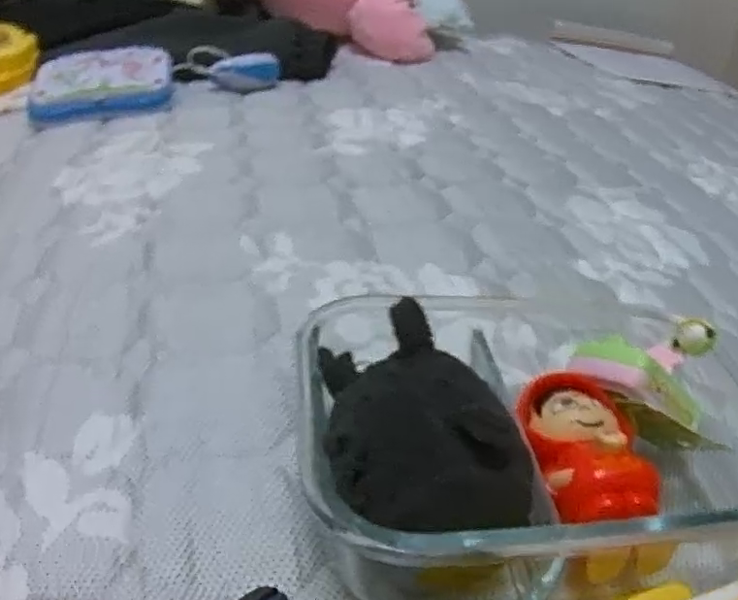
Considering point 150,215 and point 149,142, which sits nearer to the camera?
point 150,215

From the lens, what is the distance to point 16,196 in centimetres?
52.1

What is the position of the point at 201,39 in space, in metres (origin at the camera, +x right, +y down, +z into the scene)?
(-0.205, -0.307, 0.803)

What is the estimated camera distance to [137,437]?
305 millimetres

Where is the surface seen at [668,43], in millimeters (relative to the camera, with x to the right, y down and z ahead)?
(595, -562, 1373)

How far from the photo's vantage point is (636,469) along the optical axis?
246 mm

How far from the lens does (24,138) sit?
64.2cm

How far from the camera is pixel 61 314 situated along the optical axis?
1.263 ft

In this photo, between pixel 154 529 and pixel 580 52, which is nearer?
pixel 154 529

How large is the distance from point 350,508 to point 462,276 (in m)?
0.258

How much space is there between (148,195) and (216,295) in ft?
0.528

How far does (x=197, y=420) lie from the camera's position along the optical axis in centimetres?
31.9

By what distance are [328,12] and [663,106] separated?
50.6cm

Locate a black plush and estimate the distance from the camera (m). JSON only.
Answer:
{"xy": [422, 440], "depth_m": 0.228}

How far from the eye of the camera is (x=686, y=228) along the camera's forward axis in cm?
56.7

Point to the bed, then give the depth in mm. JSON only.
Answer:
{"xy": [34, 362], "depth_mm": 346}

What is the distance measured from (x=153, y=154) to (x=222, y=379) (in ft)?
1.065

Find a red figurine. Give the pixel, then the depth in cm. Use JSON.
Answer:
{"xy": [597, 460], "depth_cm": 25.1}

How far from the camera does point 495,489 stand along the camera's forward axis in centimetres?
21.9

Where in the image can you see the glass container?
[325, 499]

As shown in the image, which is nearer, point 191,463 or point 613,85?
point 191,463
